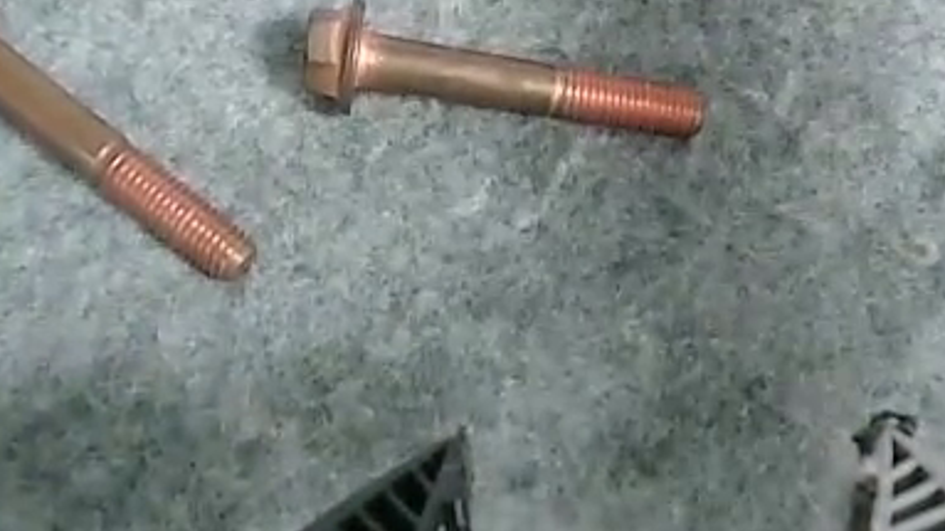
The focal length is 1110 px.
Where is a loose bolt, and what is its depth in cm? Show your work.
Location: (492, 85)
Edges: (307, 49), (683, 85)
Span in the image = √((683 - 307)² + (85 - 49)²) = 378 px
True span ≈ 7.0 cm
Depth = focal length · true span / span in the image = 1110 · 7.0 / 378 = 20.6 cm
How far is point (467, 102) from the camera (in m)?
0.209
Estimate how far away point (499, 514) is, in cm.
19.0
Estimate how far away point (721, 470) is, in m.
0.197
